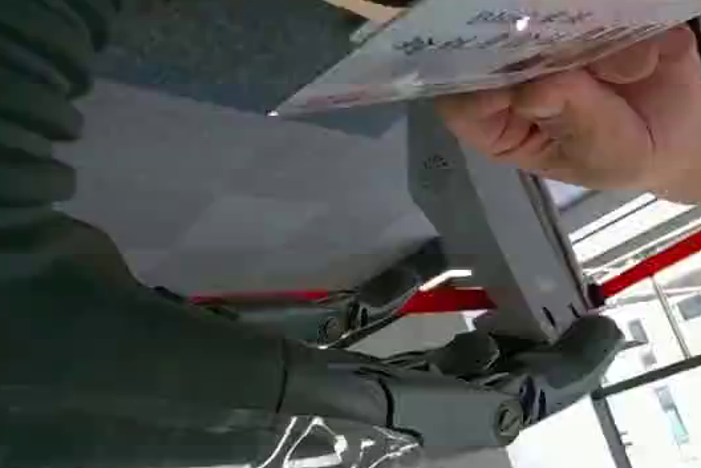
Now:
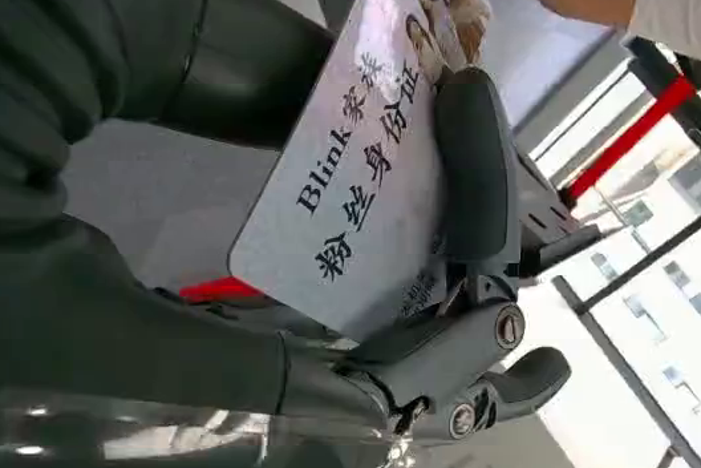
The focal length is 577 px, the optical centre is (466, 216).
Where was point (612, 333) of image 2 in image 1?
[634, 419]
